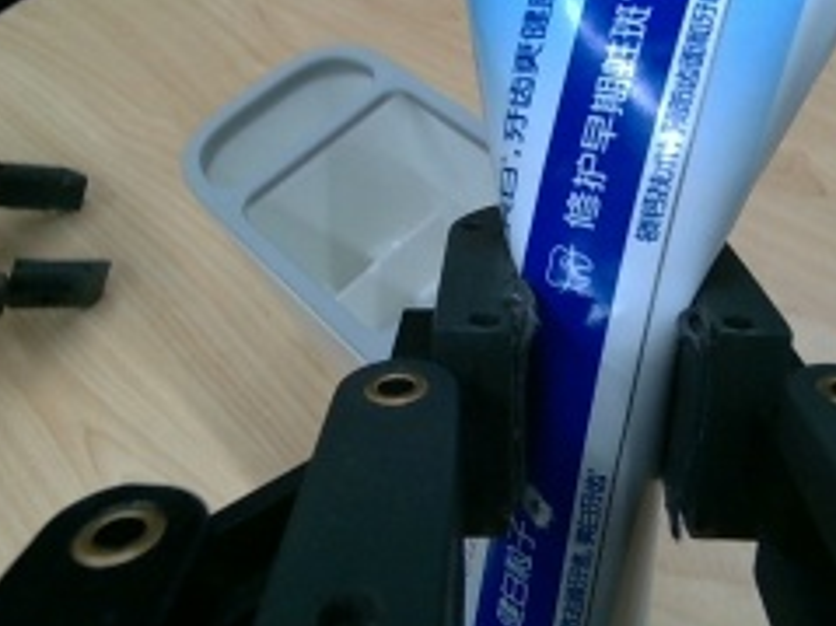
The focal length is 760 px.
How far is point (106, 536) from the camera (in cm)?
6.2
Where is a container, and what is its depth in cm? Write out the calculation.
Pixel: (316, 201)
Opposite edges: (268, 266), (435, 92)
Size in pixels = sqrt((435 - 268)**2 + (266 - 92)**2) = 241 px
Actual size ~ 7.7 cm
Depth = focal length * actual size / size in pixels = 760 * 7.7 / 241 = 24.3 cm
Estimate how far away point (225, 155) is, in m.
0.251
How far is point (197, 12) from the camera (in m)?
0.472
